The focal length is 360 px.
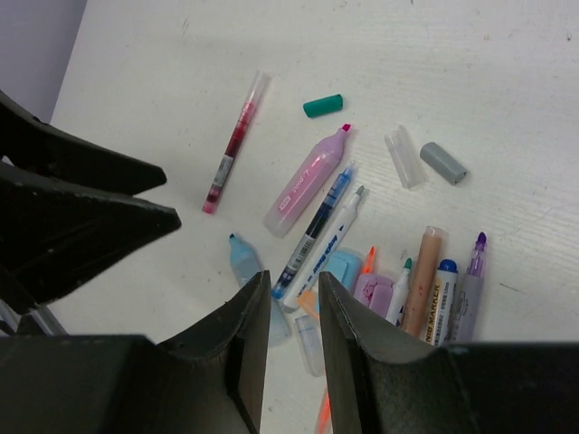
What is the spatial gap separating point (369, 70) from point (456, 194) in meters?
0.118

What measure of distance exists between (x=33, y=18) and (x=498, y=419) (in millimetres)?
774

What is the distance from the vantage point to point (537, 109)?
205 millimetres

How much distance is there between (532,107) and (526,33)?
0.047m

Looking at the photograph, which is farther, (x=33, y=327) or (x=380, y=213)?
(x=33, y=327)

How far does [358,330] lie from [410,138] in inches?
7.53

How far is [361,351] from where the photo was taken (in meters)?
0.072

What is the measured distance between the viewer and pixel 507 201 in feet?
0.681

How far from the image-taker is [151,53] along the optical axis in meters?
0.445

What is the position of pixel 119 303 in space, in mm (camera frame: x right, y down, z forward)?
(-206, 94, 411)

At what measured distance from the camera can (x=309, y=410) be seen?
0.847 feet

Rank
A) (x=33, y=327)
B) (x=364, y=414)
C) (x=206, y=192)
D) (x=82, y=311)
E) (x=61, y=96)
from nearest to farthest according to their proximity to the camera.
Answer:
(x=364, y=414) → (x=206, y=192) → (x=82, y=311) → (x=33, y=327) → (x=61, y=96)

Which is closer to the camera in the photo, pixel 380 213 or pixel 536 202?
pixel 536 202

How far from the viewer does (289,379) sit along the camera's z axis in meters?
0.271

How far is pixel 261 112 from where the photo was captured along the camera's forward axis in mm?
327

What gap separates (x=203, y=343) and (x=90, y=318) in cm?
44.4

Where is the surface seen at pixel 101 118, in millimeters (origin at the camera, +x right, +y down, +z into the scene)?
(-273, -146, 494)

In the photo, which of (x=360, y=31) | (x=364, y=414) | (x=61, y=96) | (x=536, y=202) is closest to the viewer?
(x=364, y=414)

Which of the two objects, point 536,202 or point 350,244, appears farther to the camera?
point 350,244

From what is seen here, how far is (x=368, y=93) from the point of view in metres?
0.267

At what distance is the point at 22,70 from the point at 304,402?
2.203ft

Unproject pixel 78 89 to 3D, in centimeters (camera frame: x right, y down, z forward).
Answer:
(-34.3, -21.0, 55.2)

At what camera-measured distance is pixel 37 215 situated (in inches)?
6.32
